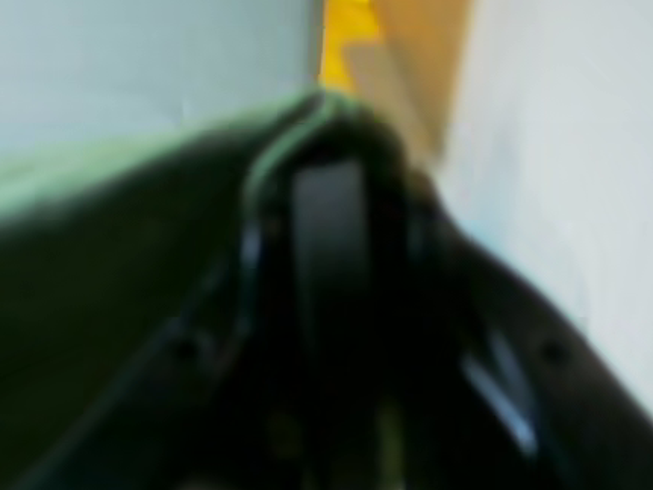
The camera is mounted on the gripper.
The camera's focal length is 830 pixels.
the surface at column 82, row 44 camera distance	60.0cm
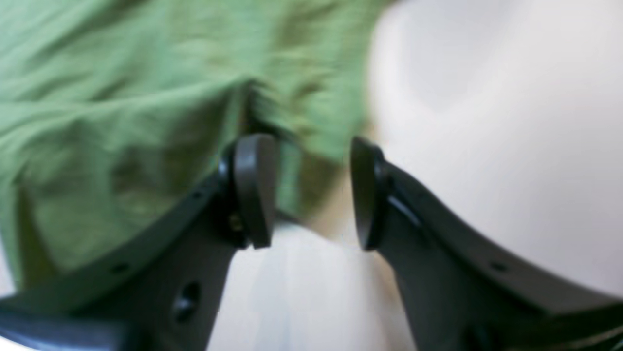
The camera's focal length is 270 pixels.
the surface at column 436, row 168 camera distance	20.2cm
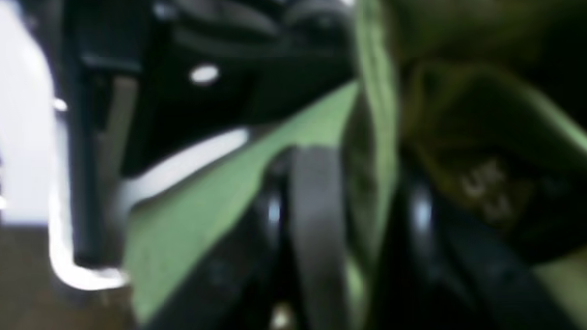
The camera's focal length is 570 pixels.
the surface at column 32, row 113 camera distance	12.0cm
